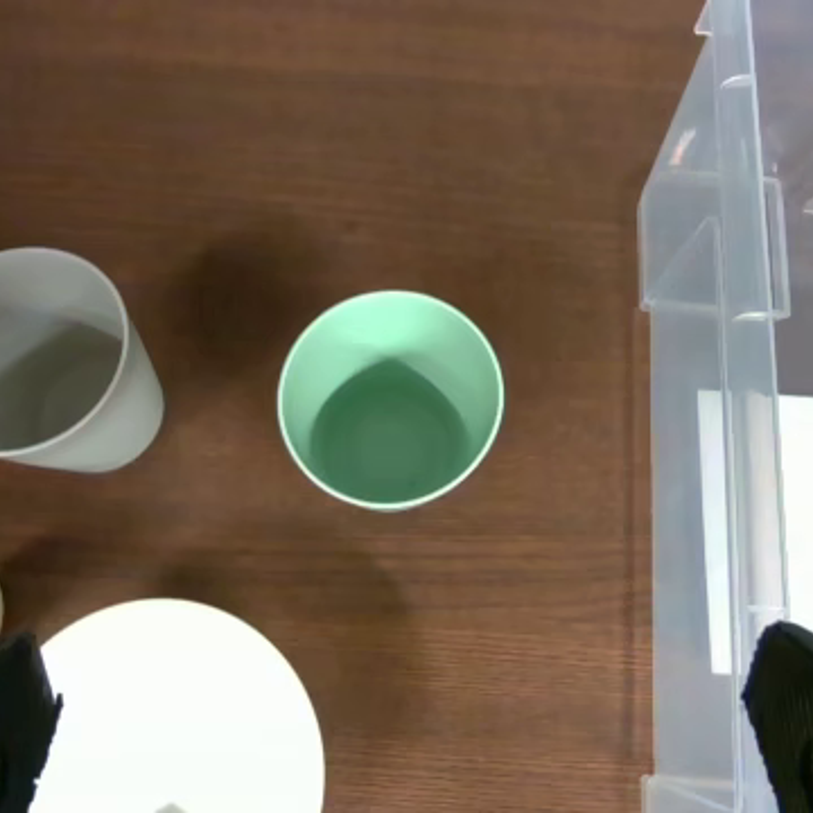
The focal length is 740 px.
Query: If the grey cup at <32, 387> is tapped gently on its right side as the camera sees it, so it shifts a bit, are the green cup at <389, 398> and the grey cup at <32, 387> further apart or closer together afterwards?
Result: further apart
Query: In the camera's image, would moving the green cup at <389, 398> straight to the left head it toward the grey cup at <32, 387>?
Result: yes
